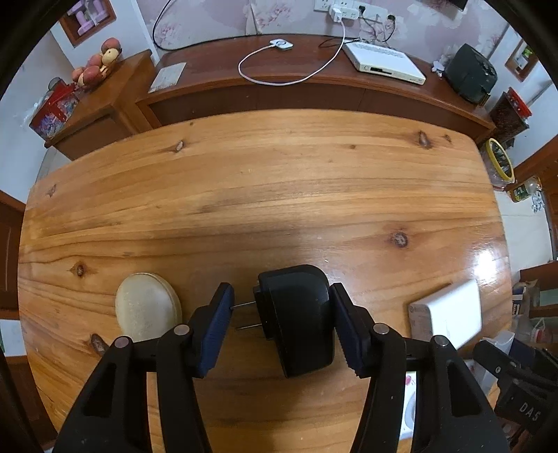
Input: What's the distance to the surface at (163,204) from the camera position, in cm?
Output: 13.6 cm
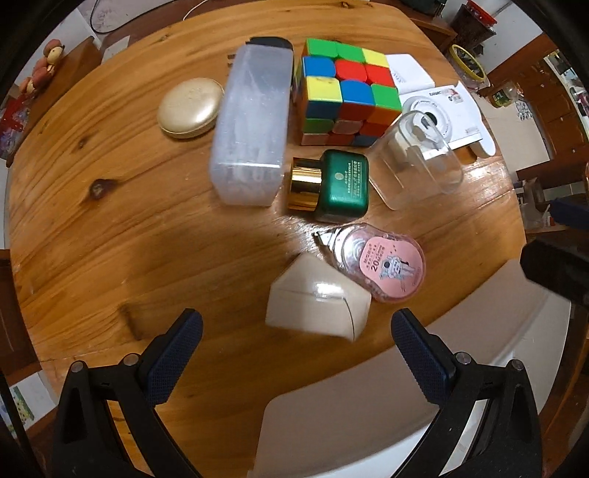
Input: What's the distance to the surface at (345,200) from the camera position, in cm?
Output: 10.6 cm
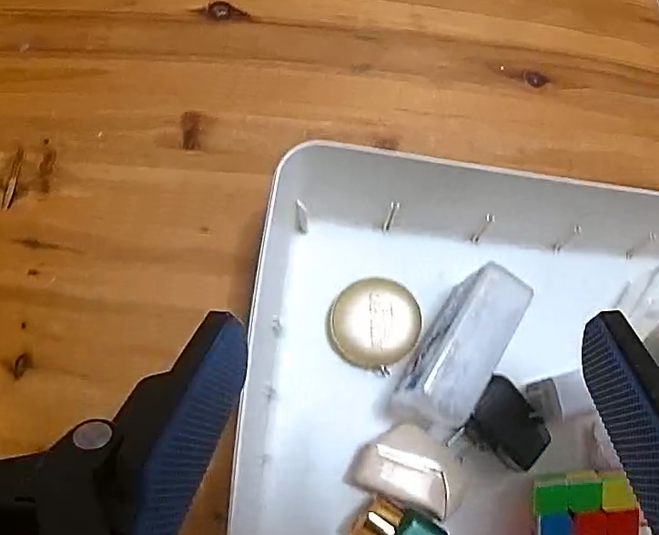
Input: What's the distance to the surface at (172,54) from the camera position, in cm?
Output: 37.2 cm
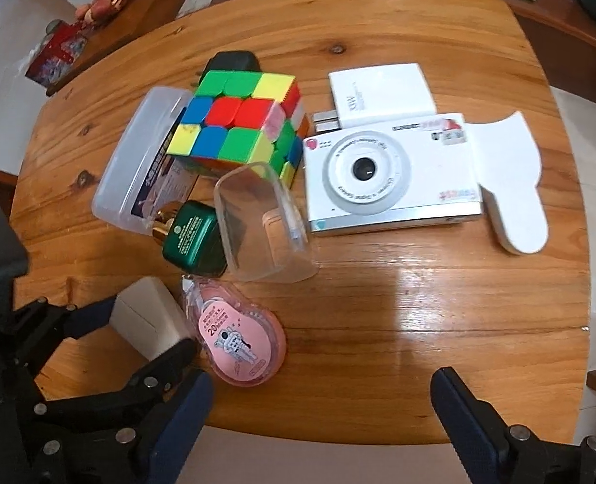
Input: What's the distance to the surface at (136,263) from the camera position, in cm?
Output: 19.3 cm
